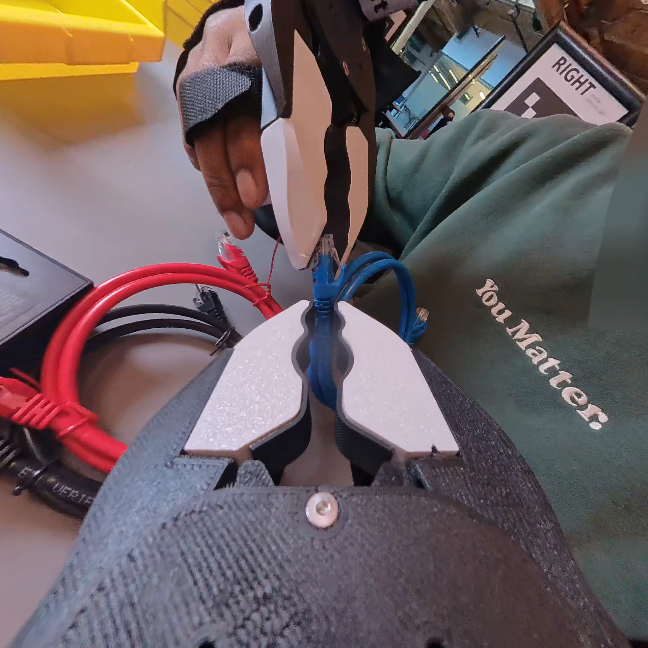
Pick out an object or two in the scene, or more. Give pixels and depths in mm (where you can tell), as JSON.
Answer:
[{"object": "coiled black ethernet cord", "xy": [166, 324]}, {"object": "coiled blue ethernet cord", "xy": [324, 351]}, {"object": "grey table", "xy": [87, 175], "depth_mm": 204}, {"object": "coiled red ethernet cord", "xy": [116, 280]}, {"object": "yellow bin", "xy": [81, 31], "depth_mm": 209}, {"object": "black switch", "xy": [31, 291], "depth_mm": 117}]

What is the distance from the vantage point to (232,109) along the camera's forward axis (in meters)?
0.119

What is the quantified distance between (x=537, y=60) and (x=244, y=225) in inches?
30.60

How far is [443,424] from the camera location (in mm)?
70

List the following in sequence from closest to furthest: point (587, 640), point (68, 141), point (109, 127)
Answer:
1. point (587, 640)
2. point (68, 141)
3. point (109, 127)

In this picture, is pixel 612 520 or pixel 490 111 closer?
pixel 612 520

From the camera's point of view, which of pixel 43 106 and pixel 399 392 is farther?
pixel 43 106

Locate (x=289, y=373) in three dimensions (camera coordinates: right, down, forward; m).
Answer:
(-0.011, 0.015, 0.085)

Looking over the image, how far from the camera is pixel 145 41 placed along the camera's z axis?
0.273 metres

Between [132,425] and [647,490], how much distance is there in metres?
0.280

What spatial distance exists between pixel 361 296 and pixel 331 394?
20.3 cm

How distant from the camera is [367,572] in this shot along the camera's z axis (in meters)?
0.043

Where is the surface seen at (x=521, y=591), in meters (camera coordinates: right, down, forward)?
(0.030, 0.040, 0.041)

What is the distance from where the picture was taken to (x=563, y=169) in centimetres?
23.5

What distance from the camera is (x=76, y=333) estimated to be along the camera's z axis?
122 mm

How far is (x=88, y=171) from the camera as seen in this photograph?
0.206 metres

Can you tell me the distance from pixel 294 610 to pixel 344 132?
174 millimetres

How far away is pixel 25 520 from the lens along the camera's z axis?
0.340 ft
